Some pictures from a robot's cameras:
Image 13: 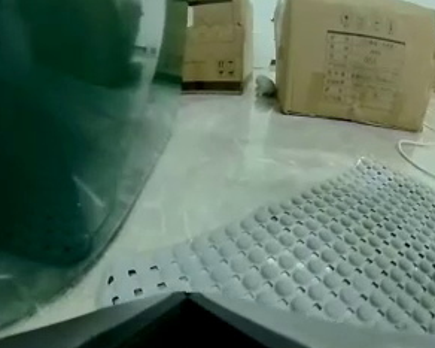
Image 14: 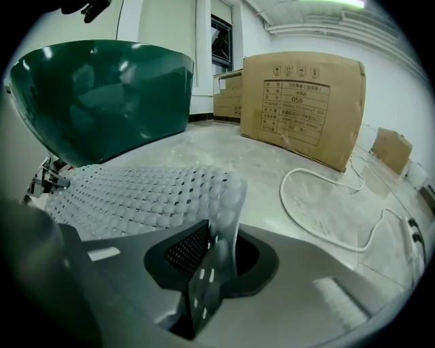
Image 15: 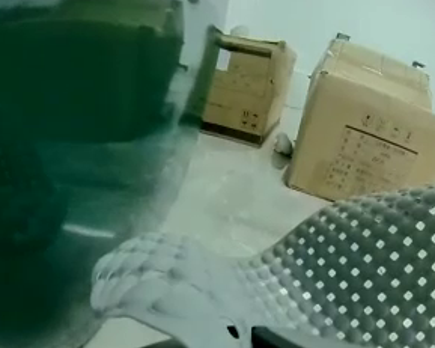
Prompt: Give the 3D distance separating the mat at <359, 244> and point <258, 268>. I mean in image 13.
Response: 157 mm

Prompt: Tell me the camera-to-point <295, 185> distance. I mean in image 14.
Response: 226 mm

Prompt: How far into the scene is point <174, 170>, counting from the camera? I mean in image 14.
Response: 286 mm

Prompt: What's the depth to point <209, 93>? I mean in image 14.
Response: 1145 mm

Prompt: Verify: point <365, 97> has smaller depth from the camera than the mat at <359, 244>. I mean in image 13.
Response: nope

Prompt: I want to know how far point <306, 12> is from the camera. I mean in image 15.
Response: 2516 mm

